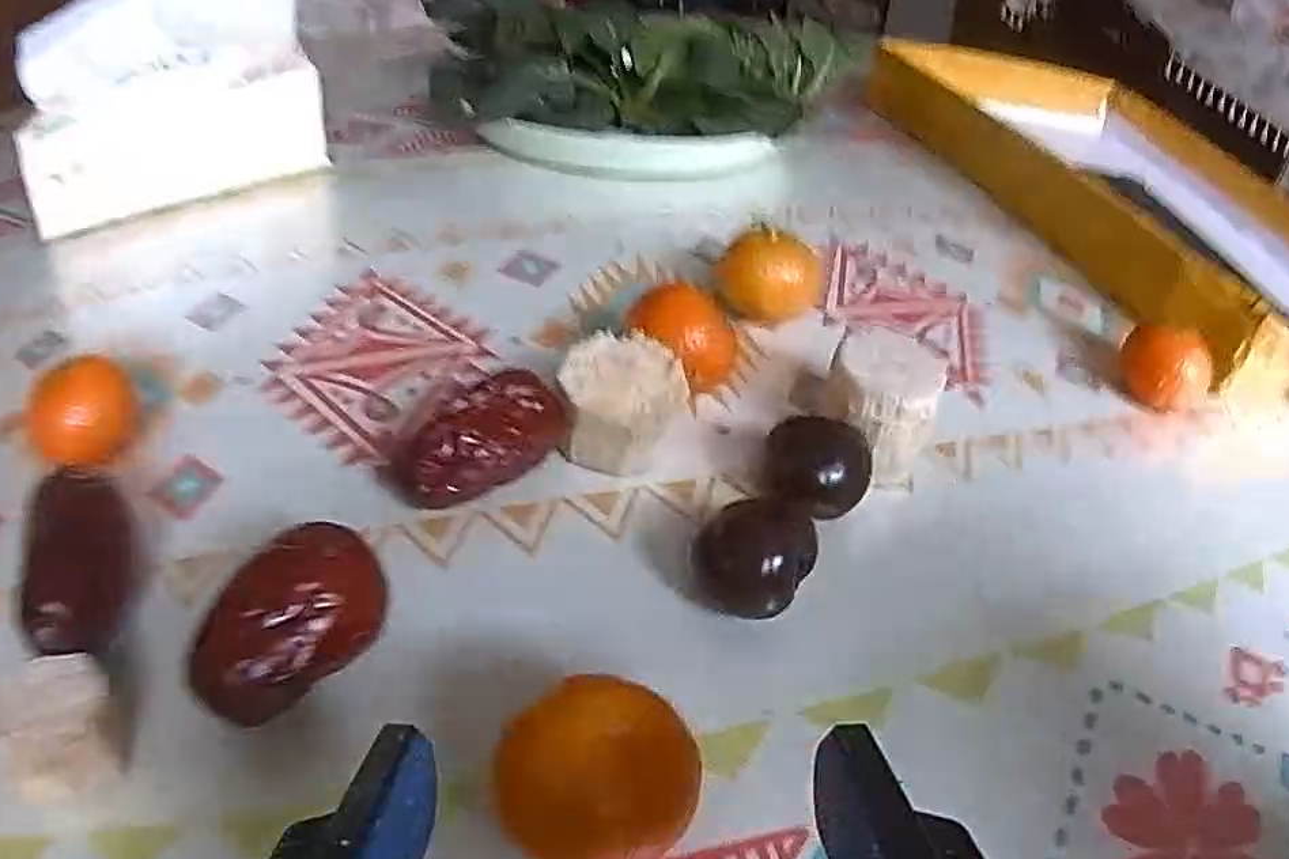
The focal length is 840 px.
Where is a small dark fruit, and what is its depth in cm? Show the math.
Location: (816, 458)
Endpoints: (764, 468), (872, 468)
Size in the image = 872 - 764 = 108 px
Actual size: about 2.6 cm
Depth = focal length * actual size / size in the image = 840 * 2.6 / 108 = 20.2 cm
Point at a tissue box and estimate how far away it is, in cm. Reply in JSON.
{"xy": [173, 139], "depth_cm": 28.2}
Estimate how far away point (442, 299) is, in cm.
26.4
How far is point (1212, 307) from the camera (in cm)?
26.0
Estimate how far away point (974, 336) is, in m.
0.276
